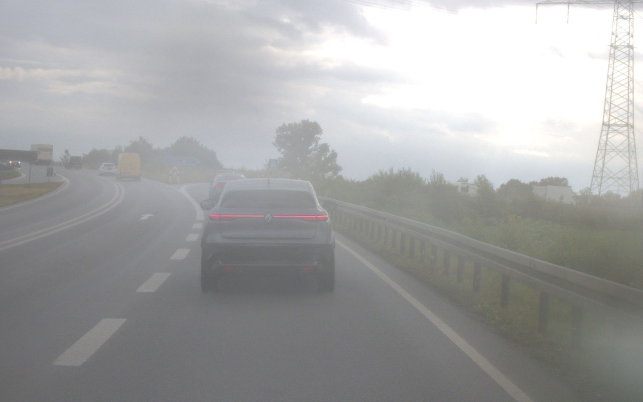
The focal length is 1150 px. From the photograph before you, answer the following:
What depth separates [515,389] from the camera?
331 inches

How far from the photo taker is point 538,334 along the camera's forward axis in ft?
37.1

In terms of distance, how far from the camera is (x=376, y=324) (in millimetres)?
12093

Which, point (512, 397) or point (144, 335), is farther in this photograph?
point (144, 335)

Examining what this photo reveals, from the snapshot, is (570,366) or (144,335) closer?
(570,366)

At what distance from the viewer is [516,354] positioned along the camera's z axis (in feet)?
33.1

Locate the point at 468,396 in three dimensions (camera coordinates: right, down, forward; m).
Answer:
(1.06, 1.41, 8.17)

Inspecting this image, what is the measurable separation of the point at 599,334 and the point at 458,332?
145 centimetres

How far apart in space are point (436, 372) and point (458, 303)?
5.47m

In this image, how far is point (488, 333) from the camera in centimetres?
1148

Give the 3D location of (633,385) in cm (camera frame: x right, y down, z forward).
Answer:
(229, 136, 836)

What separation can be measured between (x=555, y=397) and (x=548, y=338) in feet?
10.8

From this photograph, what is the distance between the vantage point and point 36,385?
28.0 ft

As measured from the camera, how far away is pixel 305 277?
13836mm

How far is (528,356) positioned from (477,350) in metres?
0.54

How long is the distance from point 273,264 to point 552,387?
5.72 meters

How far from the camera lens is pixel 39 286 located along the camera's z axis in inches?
639

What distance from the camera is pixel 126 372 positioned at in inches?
358

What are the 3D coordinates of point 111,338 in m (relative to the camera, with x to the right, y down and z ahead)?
(-1.99, 1.35, 10.99)

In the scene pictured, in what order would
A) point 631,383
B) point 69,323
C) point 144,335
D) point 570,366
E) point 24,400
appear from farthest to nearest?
point 69,323 > point 144,335 > point 570,366 > point 631,383 > point 24,400

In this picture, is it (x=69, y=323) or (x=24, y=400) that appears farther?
(x=69, y=323)

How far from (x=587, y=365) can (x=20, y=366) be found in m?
4.68

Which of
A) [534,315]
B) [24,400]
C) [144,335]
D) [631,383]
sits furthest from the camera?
[534,315]
